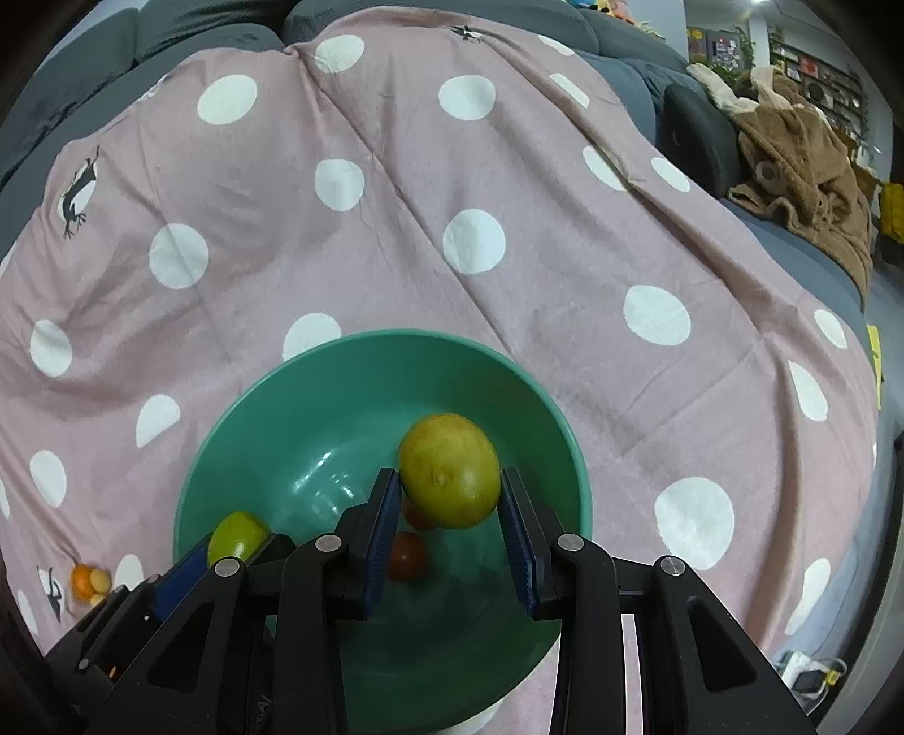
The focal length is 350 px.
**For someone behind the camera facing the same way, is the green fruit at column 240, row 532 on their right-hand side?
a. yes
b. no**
b

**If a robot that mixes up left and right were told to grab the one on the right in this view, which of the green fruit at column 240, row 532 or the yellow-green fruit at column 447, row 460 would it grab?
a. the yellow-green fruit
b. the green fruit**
b

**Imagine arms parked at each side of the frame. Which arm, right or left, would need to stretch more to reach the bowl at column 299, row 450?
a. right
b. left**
a

